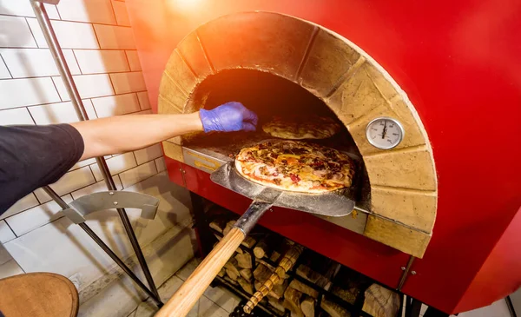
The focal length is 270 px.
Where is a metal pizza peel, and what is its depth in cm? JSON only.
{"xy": [283, 196], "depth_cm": 67.7}
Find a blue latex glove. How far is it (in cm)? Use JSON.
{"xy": [228, 118], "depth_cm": 80.3}
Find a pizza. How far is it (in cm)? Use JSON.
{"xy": [295, 166], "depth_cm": 83.1}
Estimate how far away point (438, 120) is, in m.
0.51
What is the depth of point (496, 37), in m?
0.44
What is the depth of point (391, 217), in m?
0.58
